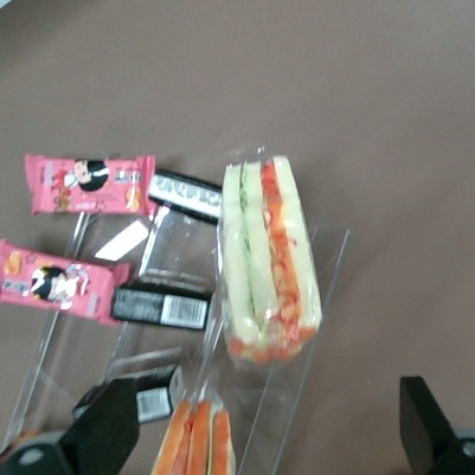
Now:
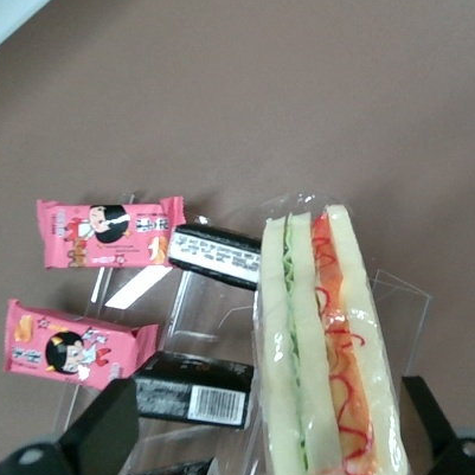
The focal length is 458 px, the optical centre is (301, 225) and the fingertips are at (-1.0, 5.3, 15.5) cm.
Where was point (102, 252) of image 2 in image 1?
[85, 199]
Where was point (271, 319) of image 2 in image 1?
[230, 227]
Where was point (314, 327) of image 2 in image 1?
[261, 233]
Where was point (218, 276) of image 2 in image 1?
[187, 212]
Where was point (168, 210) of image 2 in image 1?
[142, 166]
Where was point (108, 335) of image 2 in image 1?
[88, 270]
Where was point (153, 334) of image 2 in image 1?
[126, 271]
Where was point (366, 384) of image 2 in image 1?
[296, 265]
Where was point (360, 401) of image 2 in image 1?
[291, 275]
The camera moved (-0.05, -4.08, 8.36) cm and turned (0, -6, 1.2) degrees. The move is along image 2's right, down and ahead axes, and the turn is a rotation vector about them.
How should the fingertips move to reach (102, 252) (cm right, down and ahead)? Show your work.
In image 1: (85, 199)
Lens distortion: small
Corrected for the turn = (85, 199) rotated by (0, 6, -1.2) degrees = (141, 204)
Shift in y = 204 - 252 = -48 px
Pixels from centre = 204 - 225 = -21 px
Depth = (focal length * move down - pixels from centre * move ahead) / shift = (458 * (-4.08) - (-21) * 8.36) / (-48) = (-1868.64 - (-175.56)) / (-48) = -1693.08 / (-48) = 35.3 cm
Right of the camera = (x - centre x) * depth / focal length = (102 - 301) * 35.3 / 458 = -15.3 cm
Down from the camera = (y - centre y) * depth / focal length = (252 - 225) * 35.3 / 458 = 2.1 cm
From the fingertips = (right, down, depth) - fingertips = (-15.3, 2.1, 35.3) - (-1.0, 5.3, 15.5) = (-14.3, -3.2, 19.8) cm
Between the fingers? no
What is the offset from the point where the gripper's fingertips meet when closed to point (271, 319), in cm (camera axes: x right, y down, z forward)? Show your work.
In image 1: (230, 227)
Lens distortion: small
Corrected for the turn = (230, 227) rotated by (0, 6, -1.2) degrees = (279, 228)
Shift in y = 228 - 319 = -91 px
Pixels from centre = 228 - 225 = 3 px
Depth = (focal length * move down - pixels from centre * move ahead) / shift = (458 * (-4.08) - 3 * 8.36) / (-91) = (-1868.64 - 25.08) / (-91) = -1893.72 / (-91) = 20.8 cm
Right of the camera = (x - centre x) * depth / focal length = (271 - 301) * 20.8 / 458 = -1.4 cm
Down from the camera = (y - centre y) * depth / focal length = (319 - 225) * 20.8 / 458 = 4.3 cm
From the fingertips = (right, down, depth) - fingertips = (-1.4, 4.3, 20.8) - (-1.0, 5.3, 15.5) = (-0.4, -1.0, 5.3) cm
Between the fingers? no
